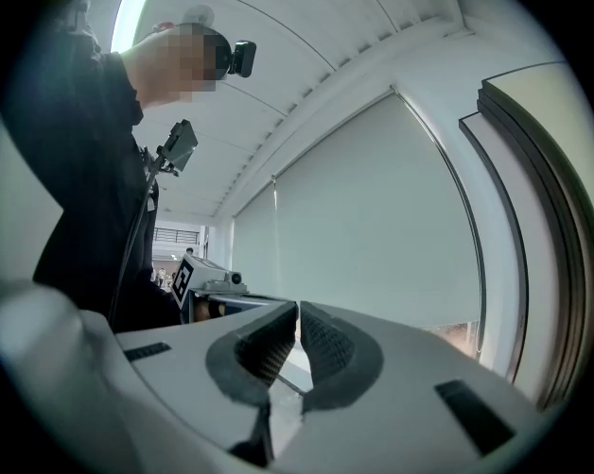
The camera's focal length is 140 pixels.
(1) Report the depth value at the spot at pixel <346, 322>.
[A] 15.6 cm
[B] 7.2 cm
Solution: [B]
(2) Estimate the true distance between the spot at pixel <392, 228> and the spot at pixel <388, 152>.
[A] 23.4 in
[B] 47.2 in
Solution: [A]
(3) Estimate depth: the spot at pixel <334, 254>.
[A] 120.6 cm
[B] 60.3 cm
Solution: [A]
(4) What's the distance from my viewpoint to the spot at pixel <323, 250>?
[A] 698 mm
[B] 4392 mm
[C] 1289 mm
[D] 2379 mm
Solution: [C]
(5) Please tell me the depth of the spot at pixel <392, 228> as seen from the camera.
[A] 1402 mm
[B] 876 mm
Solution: [B]
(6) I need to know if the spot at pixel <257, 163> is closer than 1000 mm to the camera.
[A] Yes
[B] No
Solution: [B]
